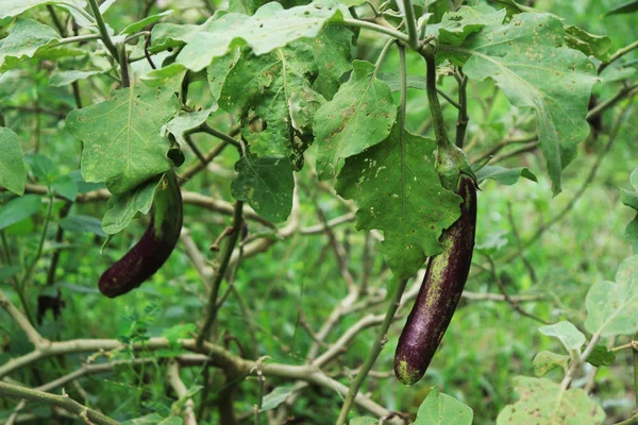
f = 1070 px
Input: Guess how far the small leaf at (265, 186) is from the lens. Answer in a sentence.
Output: The camera is separated from the small leaf at (265, 186) by 1.007 meters.
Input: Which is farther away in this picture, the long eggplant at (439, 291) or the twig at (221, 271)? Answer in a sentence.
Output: Of the long eggplant at (439, 291) and the twig at (221, 271), the more remote from the camera is the twig.
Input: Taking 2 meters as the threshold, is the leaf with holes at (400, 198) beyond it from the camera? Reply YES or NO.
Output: NO
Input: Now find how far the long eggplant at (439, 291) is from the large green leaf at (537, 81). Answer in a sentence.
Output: The large green leaf at (537, 81) and the long eggplant at (439, 291) are 0.197 meters apart.
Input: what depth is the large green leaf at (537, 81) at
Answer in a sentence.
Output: Relative to the camera, the large green leaf at (537, 81) sits at a depth of 0.851 meters.
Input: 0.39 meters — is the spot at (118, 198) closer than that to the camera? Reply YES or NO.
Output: NO
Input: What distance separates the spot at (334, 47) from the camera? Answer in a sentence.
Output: The spot at (334, 47) sits 0.935 meters from the camera.
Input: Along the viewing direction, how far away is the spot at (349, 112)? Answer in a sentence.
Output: The camera sees the spot at (349, 112) at a depth of 0.892 meters.
